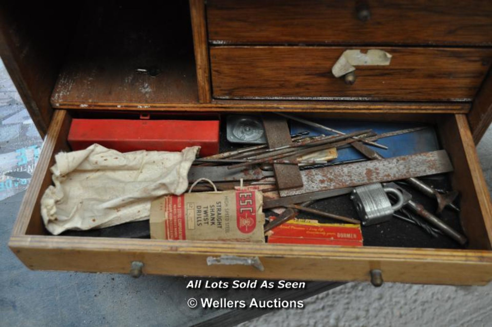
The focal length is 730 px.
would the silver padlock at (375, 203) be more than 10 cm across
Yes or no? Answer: no
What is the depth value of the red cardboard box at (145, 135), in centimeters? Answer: ~80.6 cm
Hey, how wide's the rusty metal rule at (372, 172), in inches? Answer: ~0.9 in
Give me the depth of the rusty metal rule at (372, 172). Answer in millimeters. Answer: ~811 mm
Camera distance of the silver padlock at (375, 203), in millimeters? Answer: ~780 mm
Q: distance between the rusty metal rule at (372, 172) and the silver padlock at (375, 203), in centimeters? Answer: ~4.5 cm
